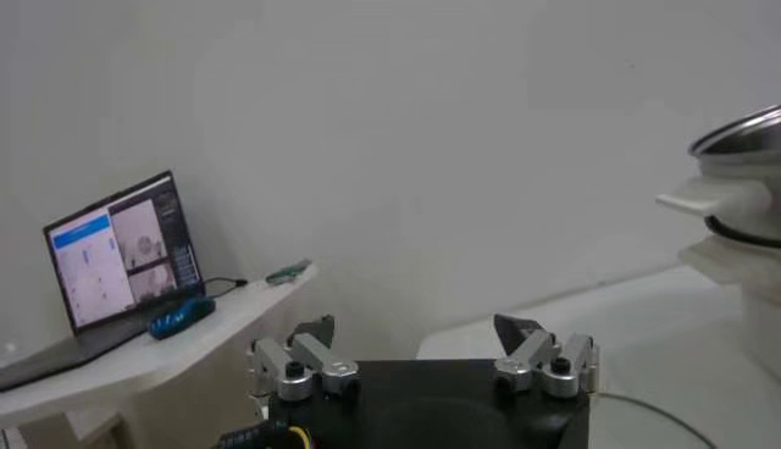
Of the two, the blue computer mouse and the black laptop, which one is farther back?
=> the black laptop
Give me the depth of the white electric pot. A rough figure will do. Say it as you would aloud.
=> twenty-nine centimetres
